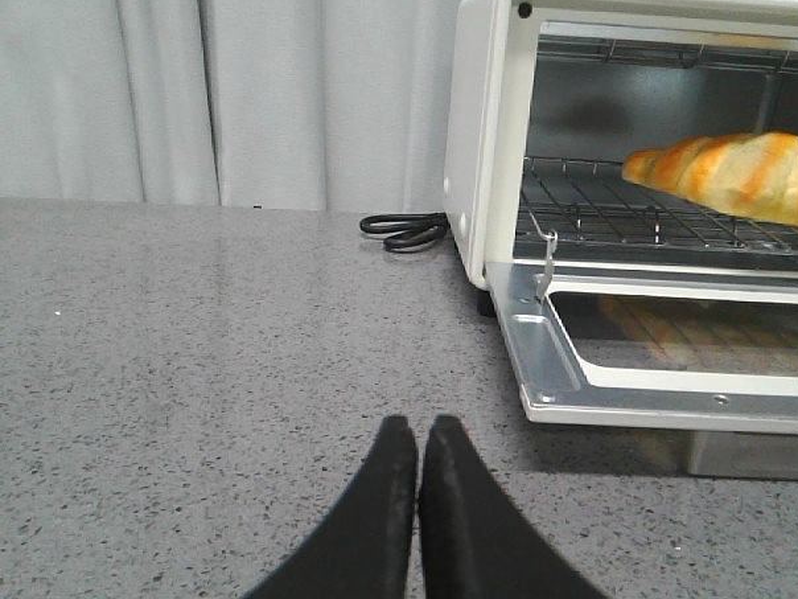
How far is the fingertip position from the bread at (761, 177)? 14.0 inches
